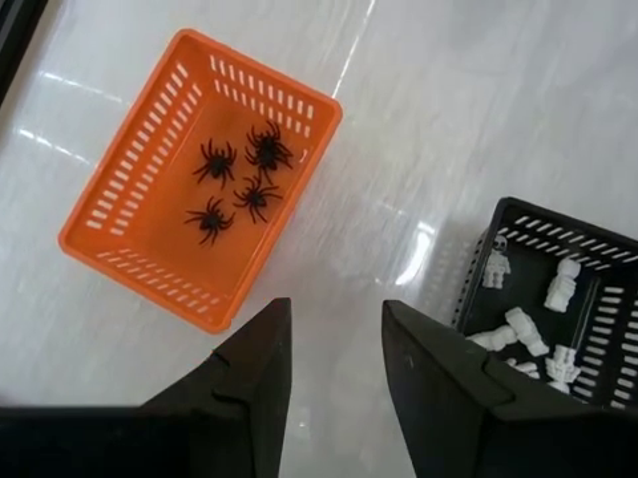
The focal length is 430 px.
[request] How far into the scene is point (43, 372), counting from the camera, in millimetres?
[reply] 291 mm
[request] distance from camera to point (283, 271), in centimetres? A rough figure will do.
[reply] 30 cm
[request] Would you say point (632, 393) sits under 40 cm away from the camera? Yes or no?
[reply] yes
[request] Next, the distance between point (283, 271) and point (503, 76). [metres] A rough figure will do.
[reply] 0.21 m
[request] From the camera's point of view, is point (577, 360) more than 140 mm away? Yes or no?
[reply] yes
